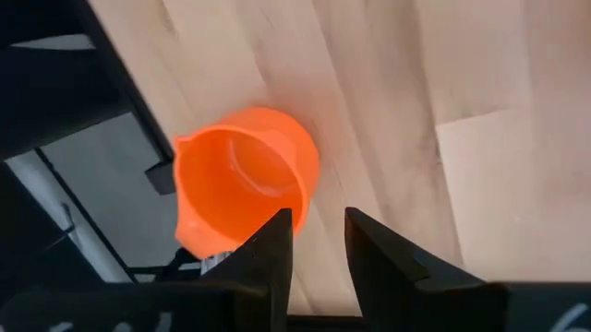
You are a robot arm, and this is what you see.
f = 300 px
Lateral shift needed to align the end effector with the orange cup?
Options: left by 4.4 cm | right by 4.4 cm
left by 4.4 cm
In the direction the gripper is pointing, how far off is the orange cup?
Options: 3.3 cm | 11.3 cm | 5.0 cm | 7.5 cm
11.3 cm
